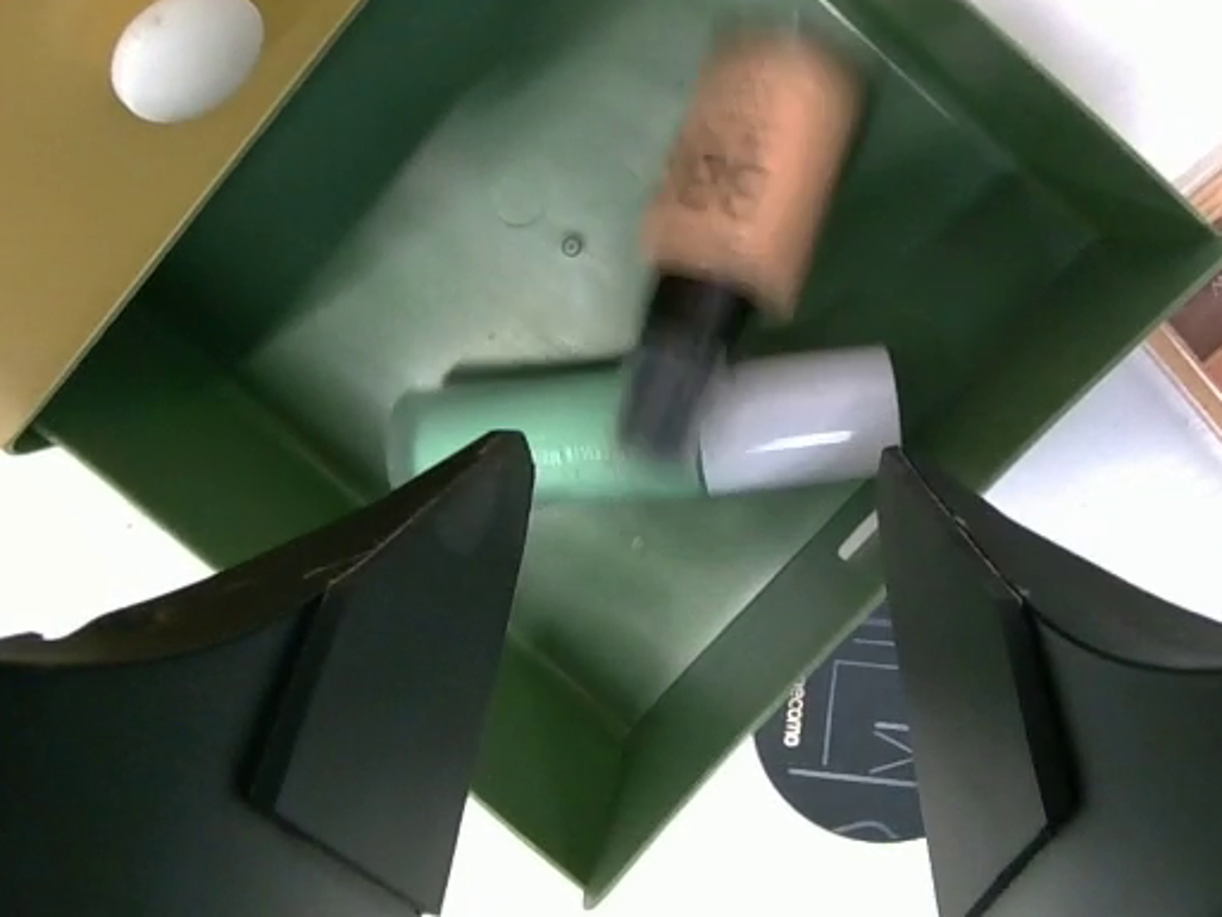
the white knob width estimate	21 millimetres
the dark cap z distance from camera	195 millimetres
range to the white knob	121 millimetres
